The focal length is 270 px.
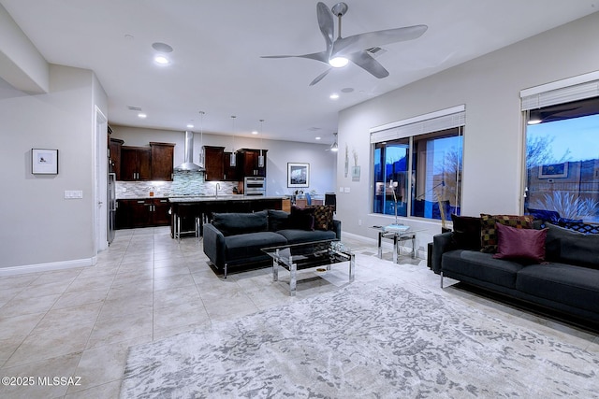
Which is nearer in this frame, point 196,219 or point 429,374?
point 429,374

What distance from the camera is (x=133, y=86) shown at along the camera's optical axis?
4.89 metres

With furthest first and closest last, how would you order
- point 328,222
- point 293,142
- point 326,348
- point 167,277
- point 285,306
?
point 293,142
point 328,222
point 167,277
point 285,306
point 326,348

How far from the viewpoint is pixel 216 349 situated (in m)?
2.09

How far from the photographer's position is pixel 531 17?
2891 millimetres

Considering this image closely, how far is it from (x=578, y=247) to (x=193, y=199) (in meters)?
6.60

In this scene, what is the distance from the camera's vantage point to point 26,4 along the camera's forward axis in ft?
8.72

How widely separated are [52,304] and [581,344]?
5.00 m

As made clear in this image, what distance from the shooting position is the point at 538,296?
252 cm

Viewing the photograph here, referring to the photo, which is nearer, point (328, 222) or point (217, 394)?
point (217, 394)

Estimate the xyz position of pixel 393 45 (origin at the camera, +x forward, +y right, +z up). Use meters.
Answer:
(3.44, 1.21, 1.98)

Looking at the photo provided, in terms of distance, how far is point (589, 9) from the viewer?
278 cm

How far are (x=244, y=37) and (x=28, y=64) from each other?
2638 mm

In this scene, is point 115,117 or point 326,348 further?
point 115,117

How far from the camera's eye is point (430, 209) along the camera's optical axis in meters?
4.83

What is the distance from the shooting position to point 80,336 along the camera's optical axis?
228 centimetres

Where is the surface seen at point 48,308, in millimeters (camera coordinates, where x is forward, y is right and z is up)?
(2775, -2606, -1136)

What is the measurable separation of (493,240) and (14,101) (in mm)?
6545

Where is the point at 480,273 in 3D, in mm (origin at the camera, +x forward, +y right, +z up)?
(2936, 1987, -811)

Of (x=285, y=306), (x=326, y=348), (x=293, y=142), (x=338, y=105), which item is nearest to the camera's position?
(x=326, y=348)

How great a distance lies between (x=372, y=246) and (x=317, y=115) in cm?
359

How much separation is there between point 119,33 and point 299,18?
2168 millimetres

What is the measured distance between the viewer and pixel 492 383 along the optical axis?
1731 millimetres
